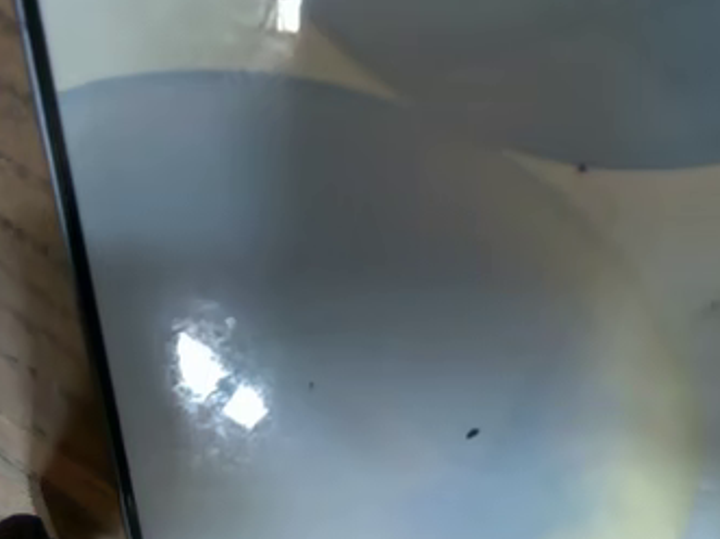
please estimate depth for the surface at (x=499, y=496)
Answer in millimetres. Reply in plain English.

The z-distance from the camera to the surface at (x=499, y=496) is 81 millimetres.

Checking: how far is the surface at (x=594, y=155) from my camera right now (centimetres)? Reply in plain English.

The camera is separated from the surface at (x=594, y=155) by 6.4 centimetres.

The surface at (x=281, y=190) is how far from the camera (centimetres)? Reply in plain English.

The surface at (x=281, y=190) is at a depth of 6.8 centimetres.

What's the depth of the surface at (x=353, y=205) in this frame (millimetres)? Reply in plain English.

Along the camera's viewing axis, the surface at (x=353, y=205) is 68 millimetres out.

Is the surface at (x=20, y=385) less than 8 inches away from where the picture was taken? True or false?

true

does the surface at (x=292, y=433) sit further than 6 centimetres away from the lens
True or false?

true

